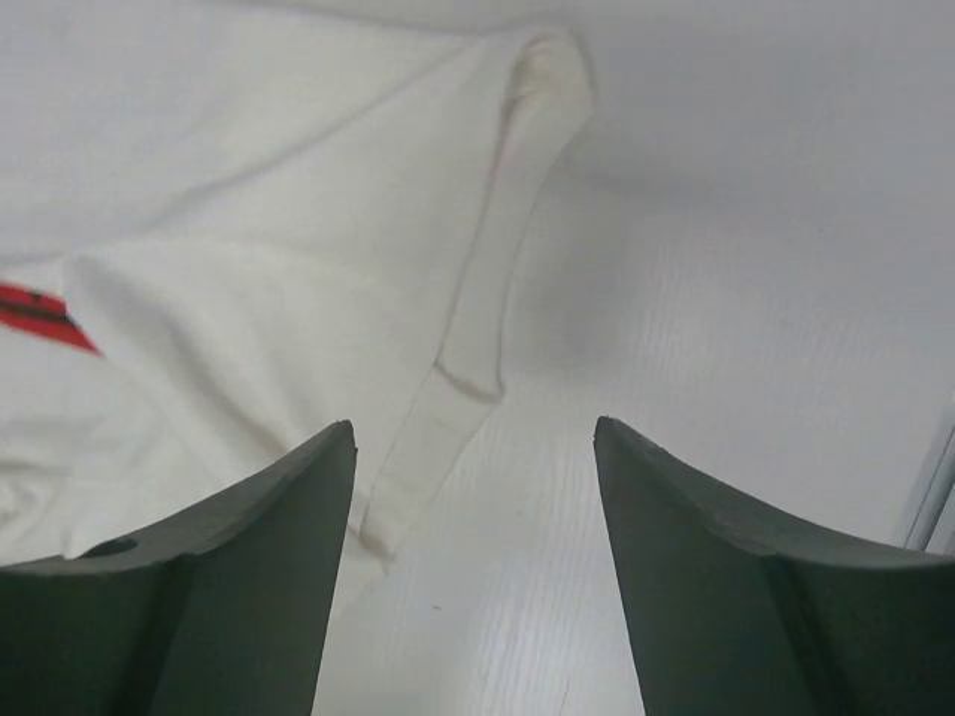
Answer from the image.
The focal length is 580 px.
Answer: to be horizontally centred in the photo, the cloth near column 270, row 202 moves right.
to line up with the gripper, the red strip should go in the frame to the right.
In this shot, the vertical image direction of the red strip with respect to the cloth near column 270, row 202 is down.
